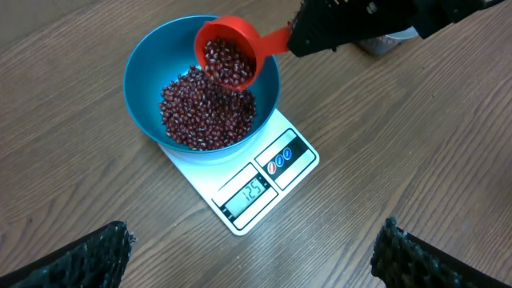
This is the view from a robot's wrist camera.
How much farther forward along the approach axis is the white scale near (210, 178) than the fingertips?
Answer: About 7.9 inches, forward only.
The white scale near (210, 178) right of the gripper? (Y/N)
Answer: N
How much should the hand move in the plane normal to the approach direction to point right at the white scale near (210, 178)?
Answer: Shift 2.3 inches to the left and 4.2 inches down.
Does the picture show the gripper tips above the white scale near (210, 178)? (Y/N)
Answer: N.
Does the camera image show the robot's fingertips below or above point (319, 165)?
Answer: The robot's fingertips appear below point (319, 165) in the camera image.
